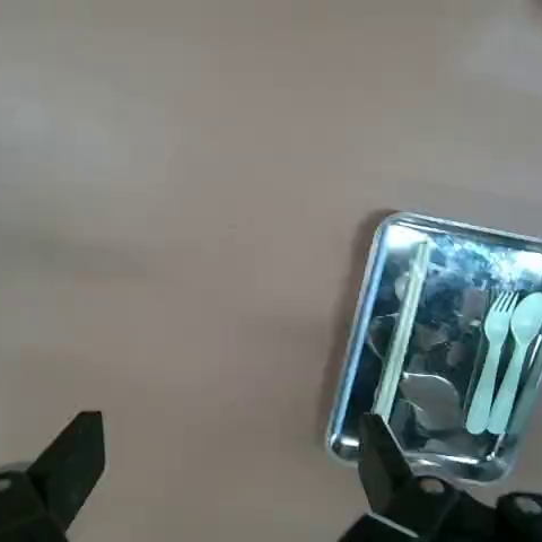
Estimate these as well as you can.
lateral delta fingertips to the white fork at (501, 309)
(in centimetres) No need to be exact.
Compared with the fingertips, the white fork at (501, 309) sits off to the side by 26 centimetres right.
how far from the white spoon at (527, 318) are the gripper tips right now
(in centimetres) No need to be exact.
Right now, the white spoon at (527, 318) is 41 centimetres from the gripper tips.
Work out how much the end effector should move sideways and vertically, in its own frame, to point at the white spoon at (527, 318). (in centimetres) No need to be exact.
The sideways and vertical offset from the gripper's axis to the white spoon at (527, 318) is 28 centimetres right and 3 centimetres down.
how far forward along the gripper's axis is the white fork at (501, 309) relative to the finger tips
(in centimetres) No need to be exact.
Looking down the gripper's axis, the fingertips are behind the white fork at (501, 309) by 30 centimetres.
